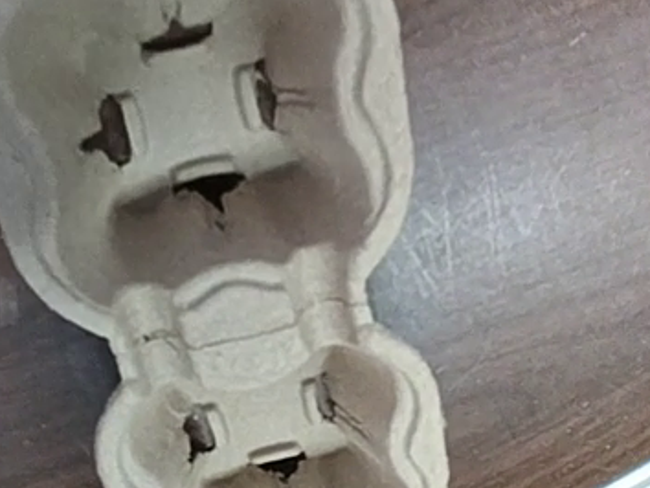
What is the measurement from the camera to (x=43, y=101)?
0.141m

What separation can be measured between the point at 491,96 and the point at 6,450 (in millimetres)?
216

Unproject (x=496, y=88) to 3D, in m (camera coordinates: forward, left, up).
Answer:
(0.199, -0.058, 0.052)

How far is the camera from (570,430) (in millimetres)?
256

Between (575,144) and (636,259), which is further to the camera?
(636,259)

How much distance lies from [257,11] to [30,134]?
74 millimetres

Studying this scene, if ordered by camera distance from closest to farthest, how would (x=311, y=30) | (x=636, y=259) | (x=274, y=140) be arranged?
1. (x=311, y=30)
2. (x=274, y=140)
3. (x=636, y=259)

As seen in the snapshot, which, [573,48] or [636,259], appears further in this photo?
[636,259]

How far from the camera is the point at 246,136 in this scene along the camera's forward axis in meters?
0.184

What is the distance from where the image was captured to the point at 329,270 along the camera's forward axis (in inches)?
6.51

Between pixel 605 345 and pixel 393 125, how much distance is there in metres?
0.158

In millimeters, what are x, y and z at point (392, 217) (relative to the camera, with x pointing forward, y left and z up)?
(158, -17, 7)

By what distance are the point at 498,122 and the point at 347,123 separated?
0.250 ft

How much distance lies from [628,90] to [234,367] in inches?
6.83

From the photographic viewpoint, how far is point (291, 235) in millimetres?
170

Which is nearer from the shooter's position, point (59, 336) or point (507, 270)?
point (59, 336)

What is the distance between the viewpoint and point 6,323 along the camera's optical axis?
187 mm

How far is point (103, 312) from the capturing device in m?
0.150

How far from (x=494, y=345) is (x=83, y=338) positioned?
151 mm

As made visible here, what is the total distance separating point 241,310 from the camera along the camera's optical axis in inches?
6.21

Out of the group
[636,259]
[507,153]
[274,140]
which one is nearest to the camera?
[274,140]

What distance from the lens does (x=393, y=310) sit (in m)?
0.216

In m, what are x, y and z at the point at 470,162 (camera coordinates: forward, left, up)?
(0.205, -0.050, 0.028)
